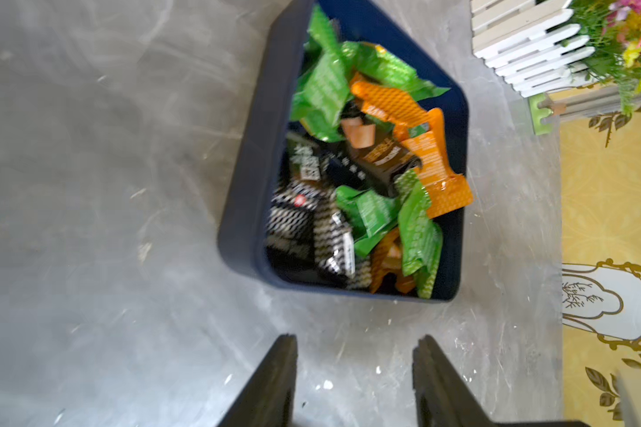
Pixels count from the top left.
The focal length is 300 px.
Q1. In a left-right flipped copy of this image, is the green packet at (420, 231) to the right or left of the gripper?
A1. left

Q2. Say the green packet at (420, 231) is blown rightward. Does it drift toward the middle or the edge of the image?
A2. the edge

